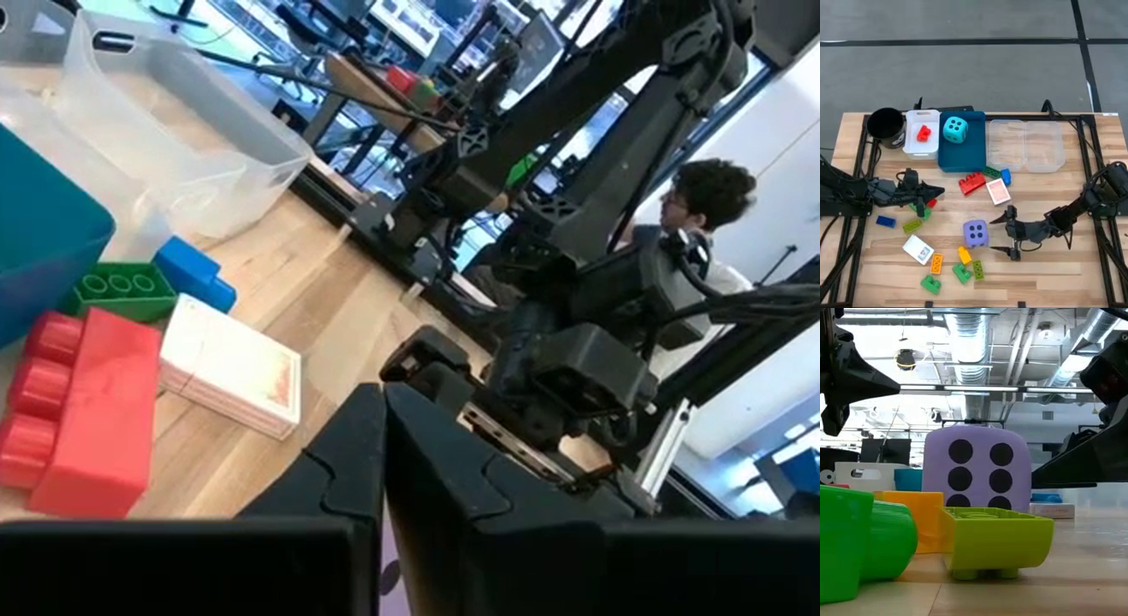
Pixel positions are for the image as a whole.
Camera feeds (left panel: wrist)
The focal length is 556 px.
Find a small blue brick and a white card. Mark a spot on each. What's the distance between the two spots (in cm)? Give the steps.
Small blue brick: at (194, 273), depth: about 35.6 cm
White card: at (233, 363), depth: about 33.0 cm
Difference in the image plane: about 6.3 cm
Depth difference = 35.6 - 33.0 = 2.6 cm
Total distance = sqrt(difference in the image plane^2 + depth difference^2) = sqrt(6.3^2 + 2.6^2) = 6.8 cm
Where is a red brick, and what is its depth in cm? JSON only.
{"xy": [87, 407], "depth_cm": 23.3}
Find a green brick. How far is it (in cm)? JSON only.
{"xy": [125, 289], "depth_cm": 31.4}
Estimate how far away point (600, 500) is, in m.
0.33
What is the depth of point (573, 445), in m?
0.62
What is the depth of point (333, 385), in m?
0.41
